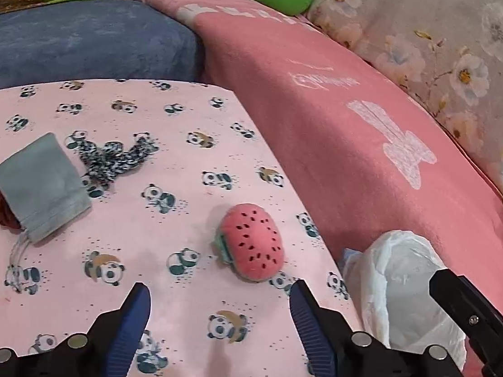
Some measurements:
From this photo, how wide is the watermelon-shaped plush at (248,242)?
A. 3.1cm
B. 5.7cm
B
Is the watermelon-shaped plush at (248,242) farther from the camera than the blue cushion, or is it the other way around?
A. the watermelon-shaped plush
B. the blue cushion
B
